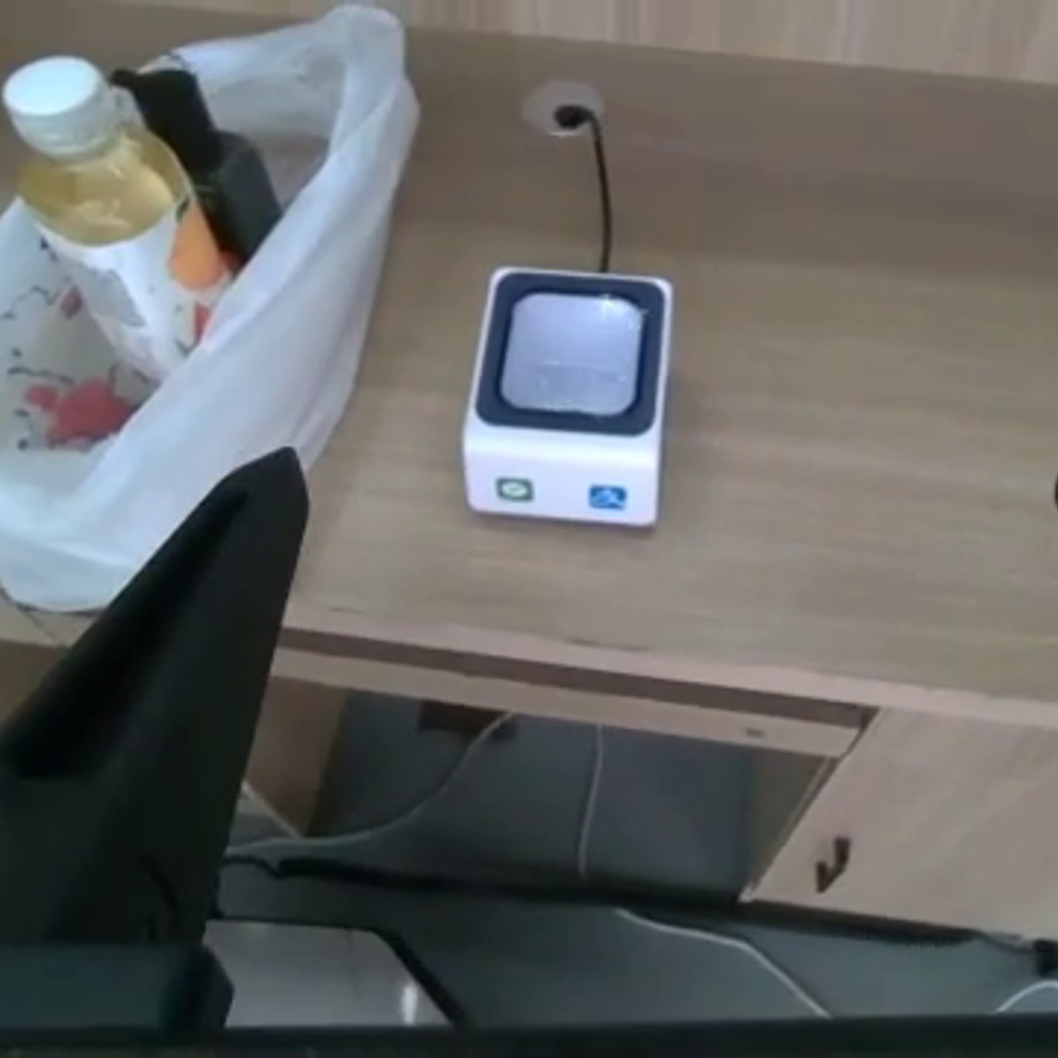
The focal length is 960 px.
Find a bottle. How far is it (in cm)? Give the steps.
Location: (107, 189)
Opposite edges: (50, 249), (180, 168)
Apparent size = sqrt((180 - 50)^2 + (249 - 168)^2) = 153 px
True size ≈ 6.7 cm
Distance from the camera = focal length * true size / apparent size = 960 * 6.7 / 153 = 42.0 cm
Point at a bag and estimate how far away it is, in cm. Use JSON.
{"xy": [13, 424], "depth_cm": 47.2}
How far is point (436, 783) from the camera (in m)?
1.133
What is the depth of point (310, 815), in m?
1.110
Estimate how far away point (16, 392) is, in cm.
47.1
